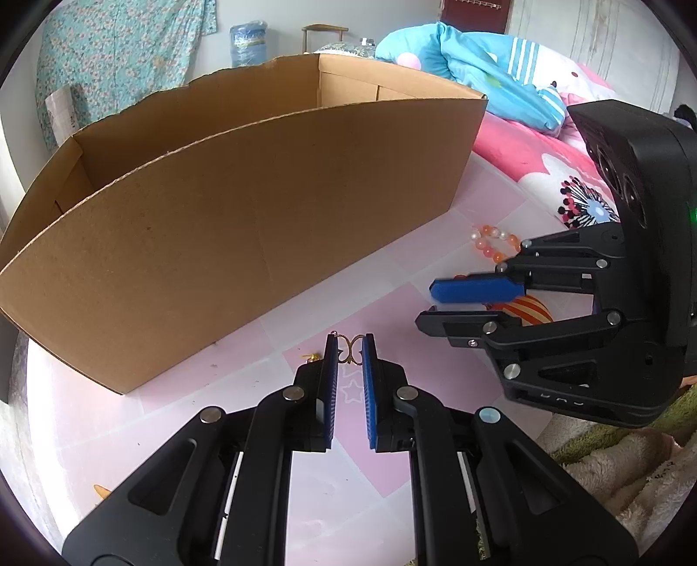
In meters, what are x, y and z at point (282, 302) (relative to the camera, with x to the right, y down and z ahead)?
(-0.042, 0.015, 0.161)

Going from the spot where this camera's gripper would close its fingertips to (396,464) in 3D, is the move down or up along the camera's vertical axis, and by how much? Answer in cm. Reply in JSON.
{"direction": "down", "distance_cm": 5.9}

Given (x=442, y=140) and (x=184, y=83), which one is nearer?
(x=442, y=140)

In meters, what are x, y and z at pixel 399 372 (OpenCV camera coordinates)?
(0.017, 0.033, 0.089)

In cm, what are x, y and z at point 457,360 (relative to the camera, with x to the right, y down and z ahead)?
(6.5, 5.0, 14.8)

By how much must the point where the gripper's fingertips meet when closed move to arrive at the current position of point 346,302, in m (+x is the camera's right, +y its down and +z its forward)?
(-0.002, -0.020, 0.037)

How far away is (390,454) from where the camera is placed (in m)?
0.114

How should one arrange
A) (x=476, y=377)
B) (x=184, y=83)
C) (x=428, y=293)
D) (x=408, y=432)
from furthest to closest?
(x=184, y=83) → (x=428, y=293) → (x=476, y=377) → (x=408, y=432)

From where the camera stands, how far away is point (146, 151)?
0.190m

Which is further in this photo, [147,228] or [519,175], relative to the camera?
[519,175]

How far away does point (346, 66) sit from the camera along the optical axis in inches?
8.61

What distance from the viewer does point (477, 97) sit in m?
0.146

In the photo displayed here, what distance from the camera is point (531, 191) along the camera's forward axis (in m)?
0.282

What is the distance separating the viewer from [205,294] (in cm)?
11.1

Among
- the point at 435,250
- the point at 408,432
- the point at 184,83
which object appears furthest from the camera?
the point at 184,83

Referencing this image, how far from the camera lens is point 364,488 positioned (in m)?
0.103

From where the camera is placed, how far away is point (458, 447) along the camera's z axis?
2.35 inches

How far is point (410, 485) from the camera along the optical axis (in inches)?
4.08

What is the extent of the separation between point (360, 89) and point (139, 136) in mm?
230

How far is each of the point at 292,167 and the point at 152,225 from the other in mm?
56

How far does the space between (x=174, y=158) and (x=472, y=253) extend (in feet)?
0.682

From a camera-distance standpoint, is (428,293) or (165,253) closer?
(165,253)

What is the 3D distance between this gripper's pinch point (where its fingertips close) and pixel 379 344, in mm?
28

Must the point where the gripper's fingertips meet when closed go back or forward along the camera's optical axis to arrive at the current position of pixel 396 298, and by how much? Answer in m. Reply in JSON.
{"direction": "forward", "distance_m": 0.041}

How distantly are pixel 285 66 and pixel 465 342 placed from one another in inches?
12.35

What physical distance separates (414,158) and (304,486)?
185mm

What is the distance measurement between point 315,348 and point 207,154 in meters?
0.114
